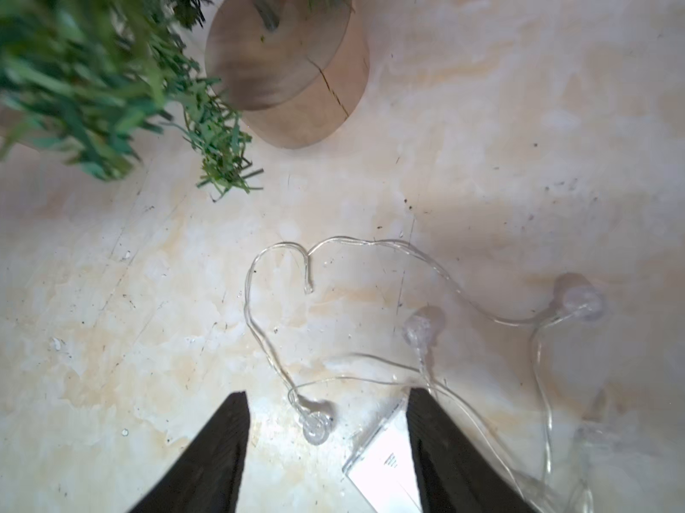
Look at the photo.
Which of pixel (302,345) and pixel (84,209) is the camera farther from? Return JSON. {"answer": "pixel (84,209)"}
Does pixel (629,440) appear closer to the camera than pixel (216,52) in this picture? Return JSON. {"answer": true}
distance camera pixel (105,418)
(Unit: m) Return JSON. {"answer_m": 0.238}
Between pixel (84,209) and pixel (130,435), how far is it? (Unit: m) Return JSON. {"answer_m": 0.221}
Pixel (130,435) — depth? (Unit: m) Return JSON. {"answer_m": 0.228}
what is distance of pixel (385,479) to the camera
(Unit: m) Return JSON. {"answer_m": 0.171}
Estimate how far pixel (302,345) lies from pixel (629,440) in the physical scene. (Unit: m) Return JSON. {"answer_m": 0.172}
